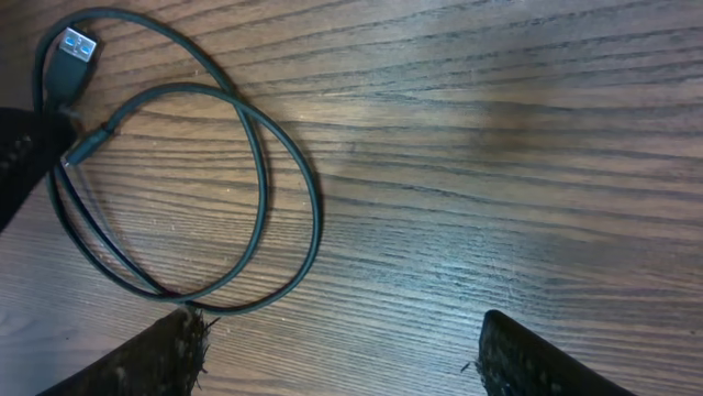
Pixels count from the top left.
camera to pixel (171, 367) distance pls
8.1 cm
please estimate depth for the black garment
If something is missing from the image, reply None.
None
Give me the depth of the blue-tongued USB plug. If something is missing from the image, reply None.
16.9 cm
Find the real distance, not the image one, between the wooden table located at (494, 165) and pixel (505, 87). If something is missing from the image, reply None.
2.8 cm
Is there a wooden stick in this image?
no
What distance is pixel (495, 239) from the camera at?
14.3 cm
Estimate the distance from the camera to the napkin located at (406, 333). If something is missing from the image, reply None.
None
